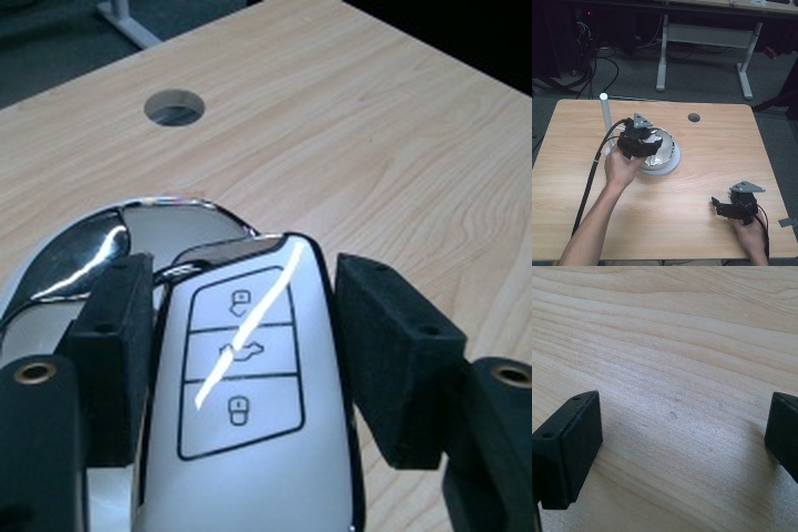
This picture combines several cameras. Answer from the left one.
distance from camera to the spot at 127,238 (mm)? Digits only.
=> 158
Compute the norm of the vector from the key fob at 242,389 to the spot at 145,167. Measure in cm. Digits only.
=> 28.8
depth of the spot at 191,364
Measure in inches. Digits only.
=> 3.5
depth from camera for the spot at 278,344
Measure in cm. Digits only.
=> 9.0
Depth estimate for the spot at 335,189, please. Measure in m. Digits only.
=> 0.353
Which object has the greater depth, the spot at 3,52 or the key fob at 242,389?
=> spot at 3,52
